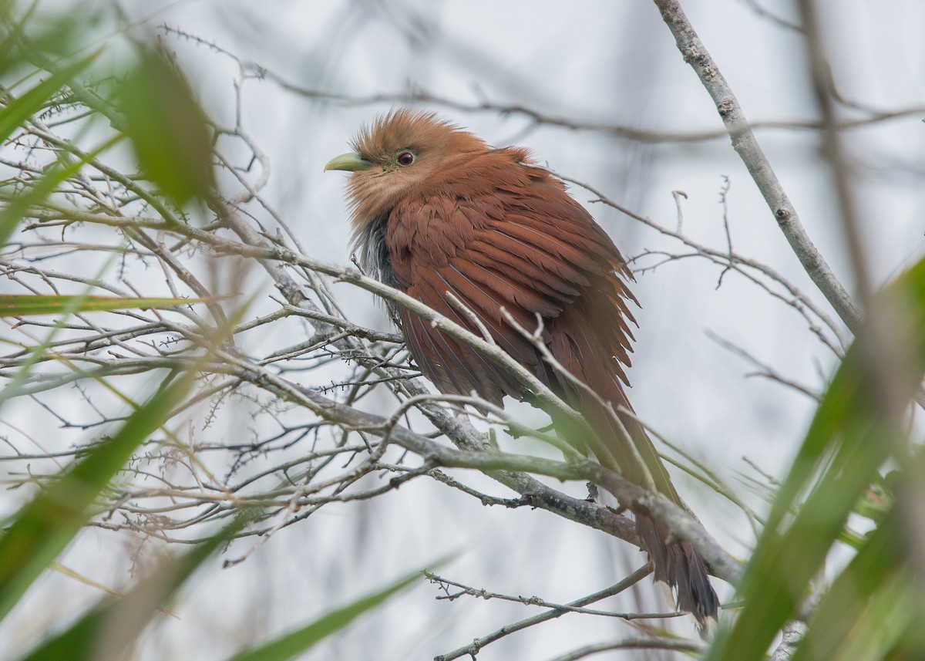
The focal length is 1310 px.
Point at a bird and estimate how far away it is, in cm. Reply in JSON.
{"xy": [517, 278], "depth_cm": 81.3}
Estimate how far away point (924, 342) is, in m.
0.437
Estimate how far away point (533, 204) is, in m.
0.873
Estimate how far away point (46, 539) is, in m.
0.465
